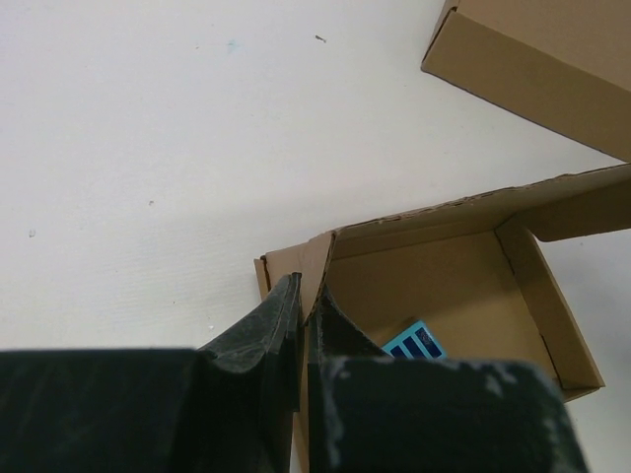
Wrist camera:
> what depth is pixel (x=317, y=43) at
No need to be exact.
37cm
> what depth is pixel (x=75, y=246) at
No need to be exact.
25cm
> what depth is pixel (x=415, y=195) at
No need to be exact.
32cm
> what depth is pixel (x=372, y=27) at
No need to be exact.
39cm
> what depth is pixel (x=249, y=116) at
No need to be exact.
32cm
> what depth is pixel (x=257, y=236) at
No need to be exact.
28cm
